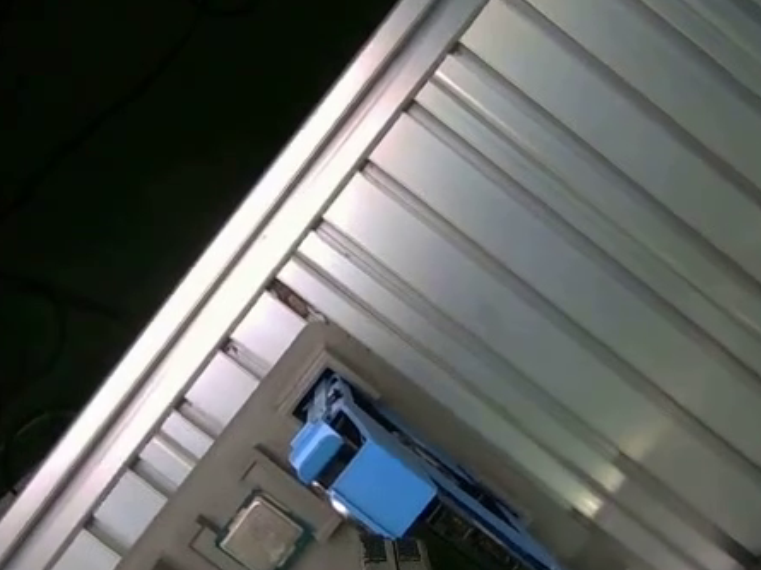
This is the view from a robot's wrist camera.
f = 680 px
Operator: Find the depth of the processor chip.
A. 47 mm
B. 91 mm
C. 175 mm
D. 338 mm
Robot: D
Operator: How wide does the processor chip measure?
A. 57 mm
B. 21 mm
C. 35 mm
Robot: C
